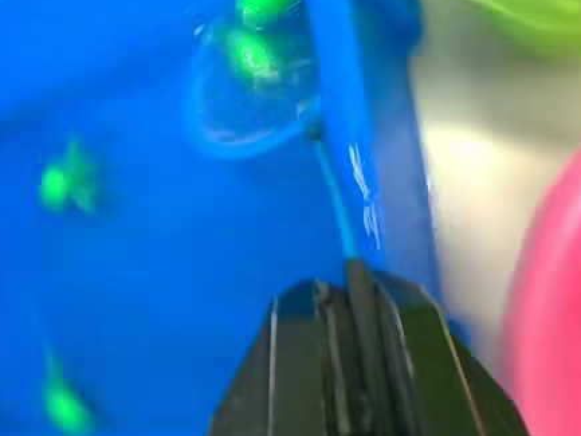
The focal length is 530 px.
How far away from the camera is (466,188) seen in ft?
0.584

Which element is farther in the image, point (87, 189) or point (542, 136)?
point (87, 189)

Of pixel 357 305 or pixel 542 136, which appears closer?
pixel 357 305

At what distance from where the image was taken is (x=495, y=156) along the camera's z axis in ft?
0.567

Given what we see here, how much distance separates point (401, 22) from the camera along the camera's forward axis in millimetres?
171

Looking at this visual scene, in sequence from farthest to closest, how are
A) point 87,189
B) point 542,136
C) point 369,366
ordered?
1. point 87,189
2. point 542,136
3. point 369,366

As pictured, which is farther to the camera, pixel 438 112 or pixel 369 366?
pixel 438 112

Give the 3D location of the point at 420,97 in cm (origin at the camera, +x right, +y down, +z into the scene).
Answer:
(4.6, -4.3, 18.7)

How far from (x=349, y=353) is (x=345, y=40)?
7.7 centimetres

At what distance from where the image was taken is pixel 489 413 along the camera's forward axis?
5.8cm

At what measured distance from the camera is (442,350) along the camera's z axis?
64 mm

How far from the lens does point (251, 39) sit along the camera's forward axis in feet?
0.625

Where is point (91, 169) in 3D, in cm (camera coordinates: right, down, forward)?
(-9.4, -2.3, 25.4)

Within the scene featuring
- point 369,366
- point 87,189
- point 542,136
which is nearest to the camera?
point 369,366

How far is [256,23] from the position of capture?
0.186 metres

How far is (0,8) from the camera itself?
20.7cm

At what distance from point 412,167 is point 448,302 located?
0.159ft

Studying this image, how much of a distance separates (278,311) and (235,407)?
0.049 ft

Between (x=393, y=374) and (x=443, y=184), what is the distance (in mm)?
129

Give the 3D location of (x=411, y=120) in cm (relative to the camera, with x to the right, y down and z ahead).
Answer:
(4.1, -3.3, 17.8)

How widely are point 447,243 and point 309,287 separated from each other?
4.51 inches

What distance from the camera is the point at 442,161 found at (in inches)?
7.21
